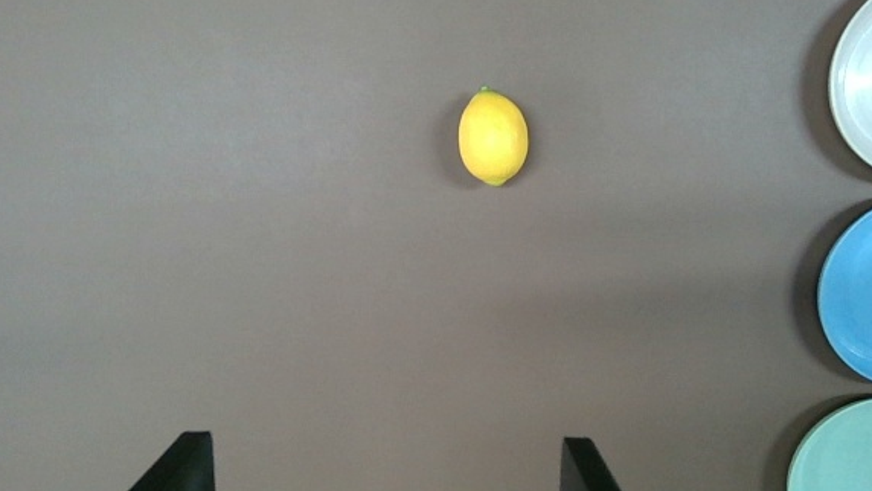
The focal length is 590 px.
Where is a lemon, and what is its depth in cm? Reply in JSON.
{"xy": [496, 137], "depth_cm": 54.7}
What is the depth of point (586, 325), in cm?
60.9
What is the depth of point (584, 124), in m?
0.585
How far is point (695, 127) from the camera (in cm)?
58.2
